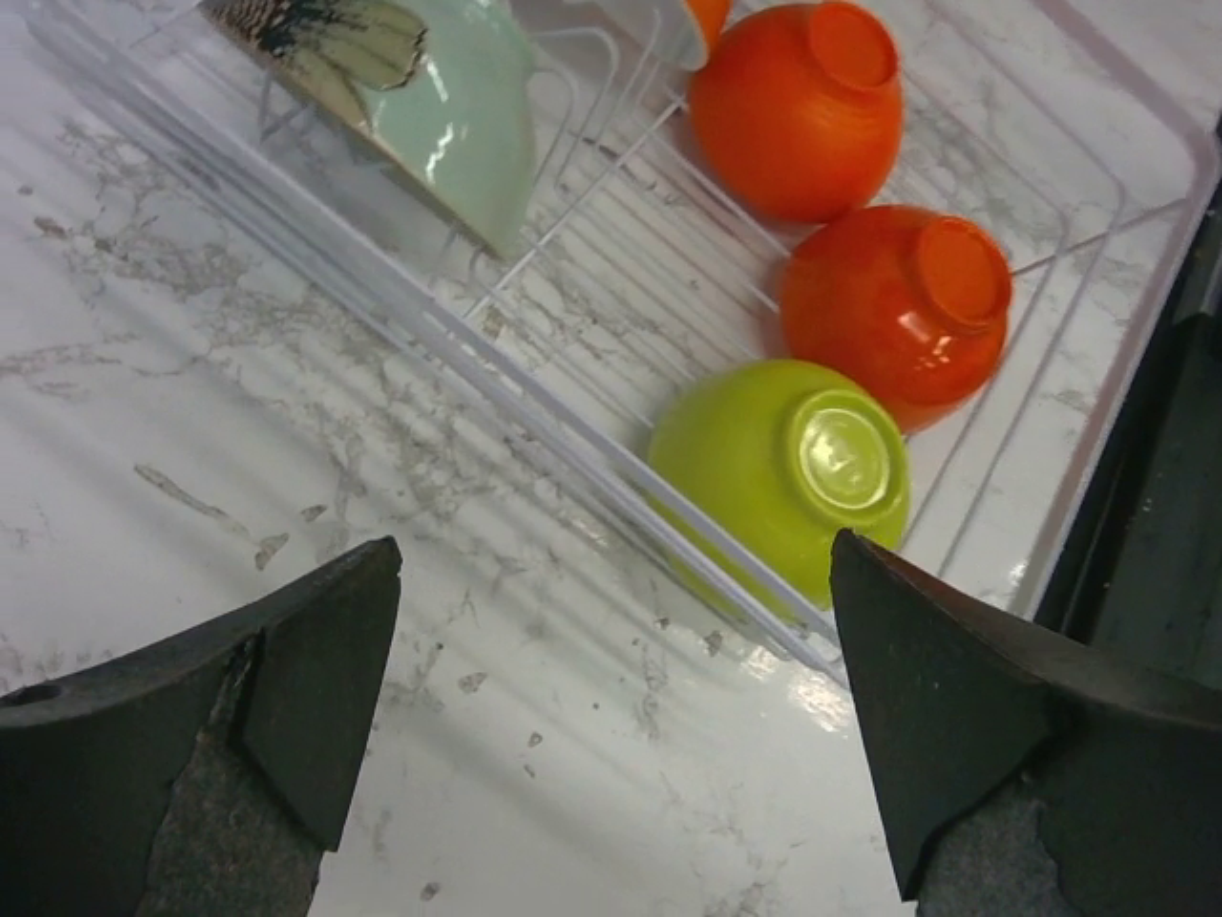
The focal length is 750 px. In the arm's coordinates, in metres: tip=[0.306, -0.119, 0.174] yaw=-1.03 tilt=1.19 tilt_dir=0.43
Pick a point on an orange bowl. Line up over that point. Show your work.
Orange bowl: at (795, 100)
Spot straight below the gripper: (518, 623)
Error right in the image ~ 0.106 m
Error up in the image ~ 0.220 m
Image right, in the arm's axes = (cos(yaw), sin(yaw)) = (cos(-1.03), sin(-1.03)) = (0.515, -0.857)
Image up, in the arm's axes = (-sin(yaw), cos(yaw)) = (0.857, 0.515)
Move = error right * image right + error up * image up = 0.106 * (0.515, -0.857) + 0.220 * (0.857, 0.515) = (0.243, 0.022) m
Target = tip + move = (0.306, -0.119) + (0.243, 0.022) = (0.549, -0.097) m
Length of the move = sqrt(0.243**2 + 0.022**2) = 0.244 m
Already lined up (within 0.02 m)? 0.244 >= 0.02, so no
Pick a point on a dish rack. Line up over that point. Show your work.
Dish rack: at (634, 287)
Spot straight below the gripper: (518, 623)
Error right in the image ~ 0.050 m
Error up in the image ~ 0.158 m
Image right, in the arm's axes = (cos(yaw), sin(yaw)) = (cos(-1.03), sin(-1.03)) = (0.515, -0.857)
Image up, in the arm's axes = (-sin(yaw), cos(yaw)) = (0.857, 0.515)
Move = error right * image right + error up * image up = 0.050 * (0.515, -0.857) + 0.158 * (0.857, 0.515) = (0.161, 0.039) m
Target = tip + move = (0.306, -0.119) + (0.161, 0.039) = (0.467, -0.080) m
Length of the move = sqrt(0.161**2 + 0.039**2) = 0.166 m
Already lined up (within 0.02 m)? 0.166 >= 0.02, so no
